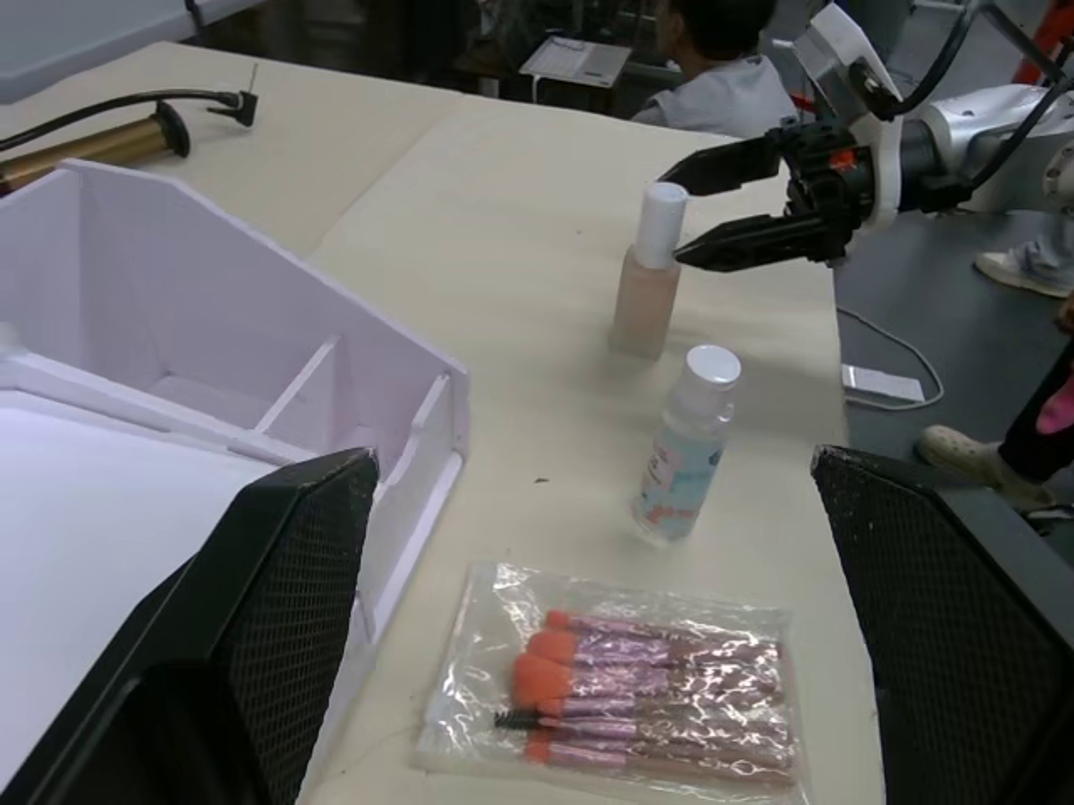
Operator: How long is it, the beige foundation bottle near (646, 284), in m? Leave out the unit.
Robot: 0.108
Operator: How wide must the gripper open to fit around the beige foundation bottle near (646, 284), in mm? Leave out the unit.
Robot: 34
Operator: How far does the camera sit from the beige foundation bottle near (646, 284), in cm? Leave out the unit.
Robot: 39.0
